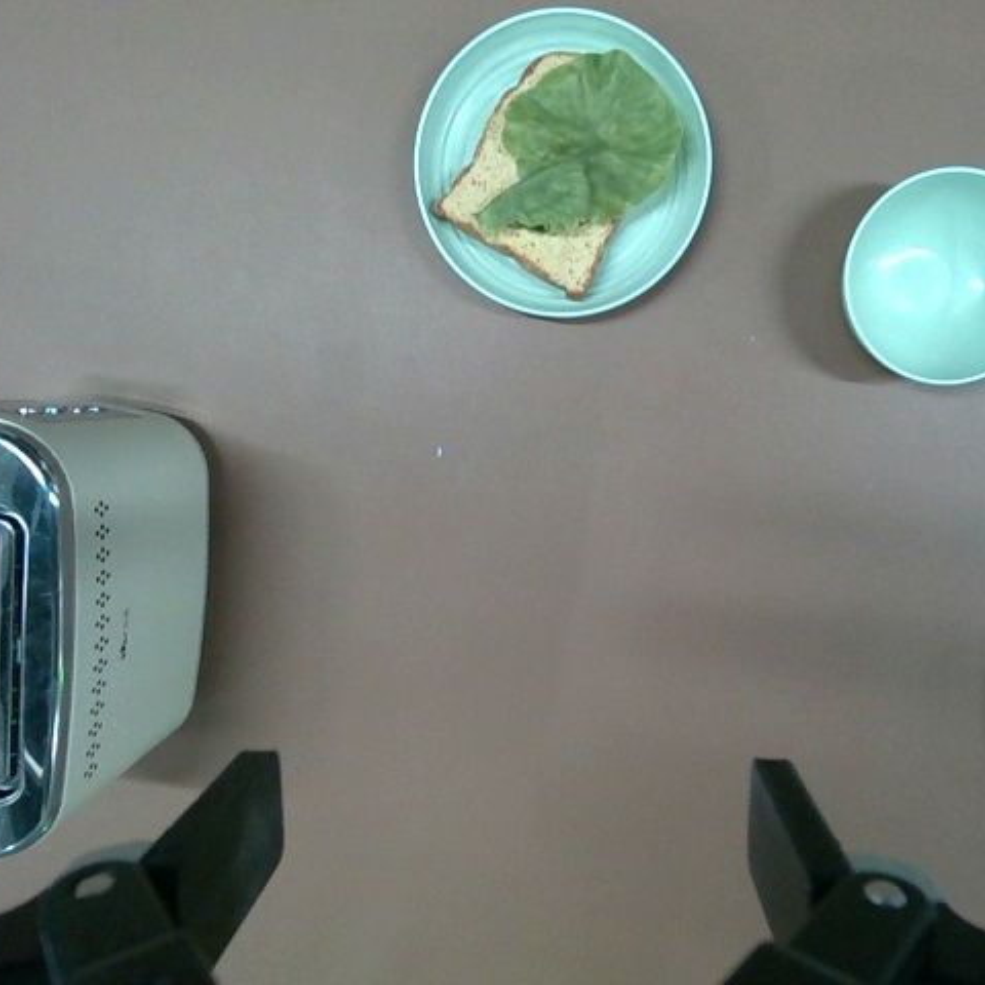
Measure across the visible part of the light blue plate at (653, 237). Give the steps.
Physical size ≈ 19.9 cm
Opposite edges: (415, 163), (711, 163)
Size in the image = 711 - 415 = 296 px
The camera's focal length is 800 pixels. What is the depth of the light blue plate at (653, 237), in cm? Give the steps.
Depth = focal length * physical size / size in the image = 800 * 19.9 / 296 = 53.8 cm
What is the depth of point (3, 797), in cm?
44.3
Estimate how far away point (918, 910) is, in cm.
10.1
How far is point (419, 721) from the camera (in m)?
0.606
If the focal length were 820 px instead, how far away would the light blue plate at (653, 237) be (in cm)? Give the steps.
Depth = focal length * physical size / size in the image = 820 * 19.9 / 296 = 55.1 cm
